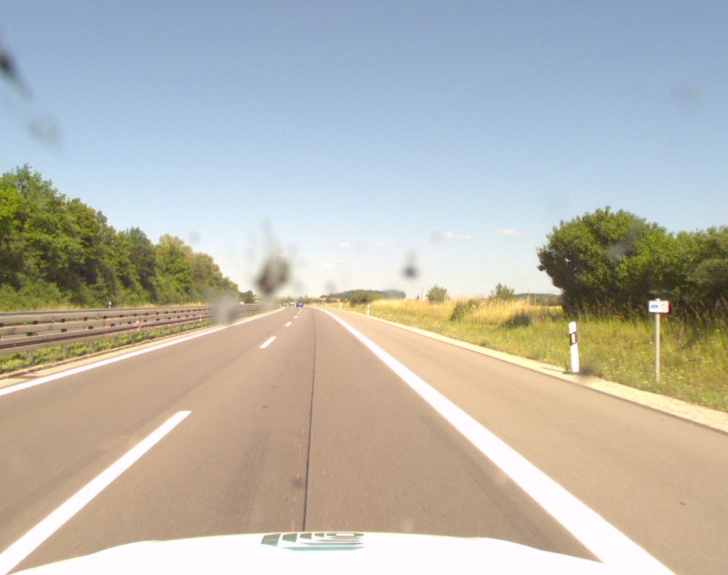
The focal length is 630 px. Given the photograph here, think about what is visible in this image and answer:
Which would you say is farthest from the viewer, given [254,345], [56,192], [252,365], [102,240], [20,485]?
[102,240]

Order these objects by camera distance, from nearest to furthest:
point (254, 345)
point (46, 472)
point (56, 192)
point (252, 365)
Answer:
point (46, 472), point (252, 365), point (254, 345), point (56, 192)

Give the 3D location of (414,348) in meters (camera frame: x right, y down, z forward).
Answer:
(1.38, 1.86, 19.60)

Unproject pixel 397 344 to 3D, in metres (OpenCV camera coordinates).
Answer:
(0.99, 1.89, 21.44)

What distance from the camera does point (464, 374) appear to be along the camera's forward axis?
12.9 m

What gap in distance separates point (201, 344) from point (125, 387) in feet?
36.5

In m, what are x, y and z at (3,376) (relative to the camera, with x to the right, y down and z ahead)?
(-7.37, 1.79, 12.06)

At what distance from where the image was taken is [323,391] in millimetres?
10400

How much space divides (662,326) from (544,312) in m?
11.2

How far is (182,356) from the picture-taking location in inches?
671

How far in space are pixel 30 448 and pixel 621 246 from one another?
18.7 m

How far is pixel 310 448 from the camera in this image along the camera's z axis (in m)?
6.34

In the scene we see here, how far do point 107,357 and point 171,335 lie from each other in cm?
993

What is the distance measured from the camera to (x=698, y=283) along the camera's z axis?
16755 mm

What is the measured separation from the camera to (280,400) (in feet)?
31.1

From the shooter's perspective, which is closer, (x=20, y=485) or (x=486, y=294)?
(x=20, y=485)

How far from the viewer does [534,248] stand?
24003 millimetres

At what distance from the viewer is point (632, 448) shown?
6571mm

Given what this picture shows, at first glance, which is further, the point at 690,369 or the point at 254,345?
the point at 254,345

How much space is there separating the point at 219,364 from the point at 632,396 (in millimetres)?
9050

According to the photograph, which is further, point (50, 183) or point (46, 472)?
point (50, 183)

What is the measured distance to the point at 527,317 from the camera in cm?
2491

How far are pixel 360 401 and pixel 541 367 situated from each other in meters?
6.42
